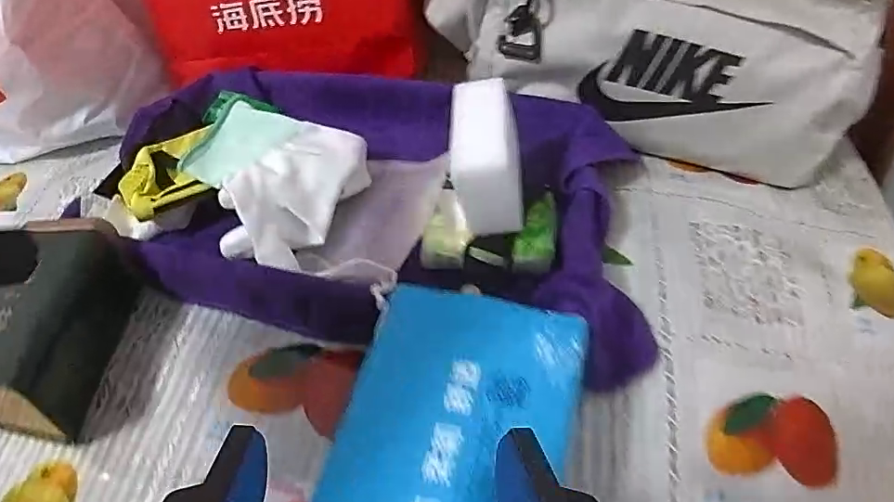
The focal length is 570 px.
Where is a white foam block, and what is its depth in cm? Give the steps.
Position in the image: (485, 139)
Edges: (450, 160), (518, 153)
Size in pixels = sqrt((518 - 450)^2 + (160 - 153)^2) = 68 px
True size: about 3.5 cm
Distance from the camera = focal length * true size / size in pixels = 570 * 3.5 / 68 = 29.3 cm
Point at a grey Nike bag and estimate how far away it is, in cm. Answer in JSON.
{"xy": [722, 43], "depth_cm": 30.2}
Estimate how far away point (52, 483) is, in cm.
26.4
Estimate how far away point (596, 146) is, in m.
0.340
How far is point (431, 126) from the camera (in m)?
0.413
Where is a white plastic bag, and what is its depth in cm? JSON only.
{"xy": [36, 59], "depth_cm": 38.4}
